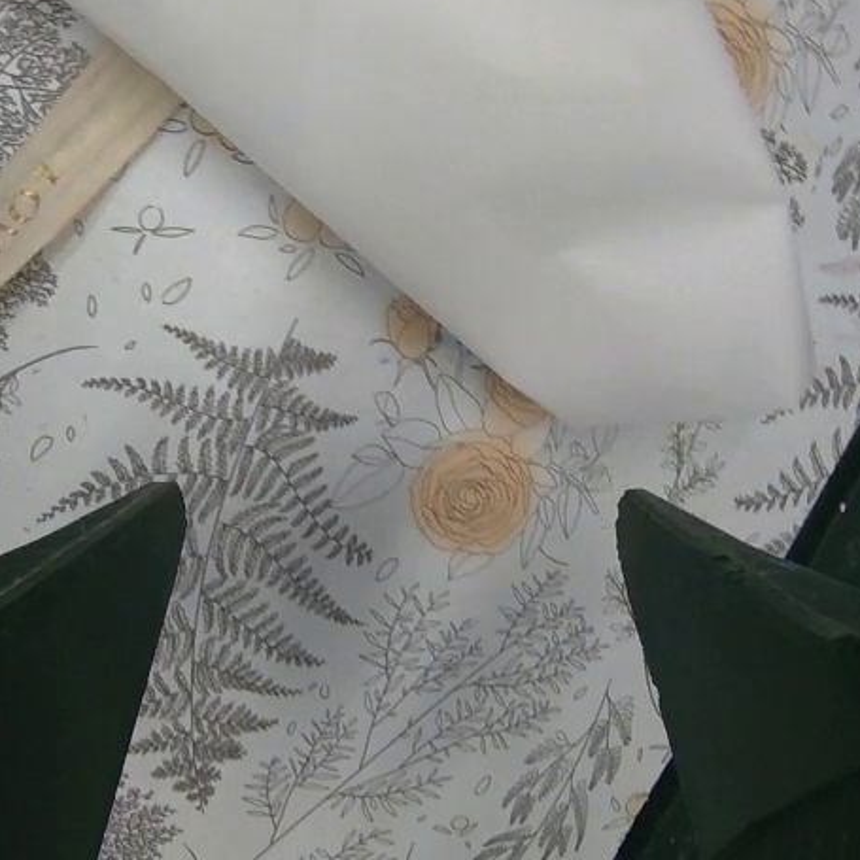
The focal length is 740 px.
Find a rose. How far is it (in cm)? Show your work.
Location: (471, 490)
Endpoints: (429, 540), (515, 453)
Apparent span = sqrt((515 - 429)^2 + (540 - 453)^2) = 122 px
Physical span ≈ 3.9 cm
Distance = focal length * physical span / apparent span = 740 * 3.9 / 122 = 23.7 cm
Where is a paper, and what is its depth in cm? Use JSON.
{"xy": [522, 131], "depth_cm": 15.1}
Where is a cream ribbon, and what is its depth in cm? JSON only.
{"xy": [110, 112], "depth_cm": 19.6}
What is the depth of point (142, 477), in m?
0.22
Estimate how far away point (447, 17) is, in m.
0.14
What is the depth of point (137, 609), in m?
0.12
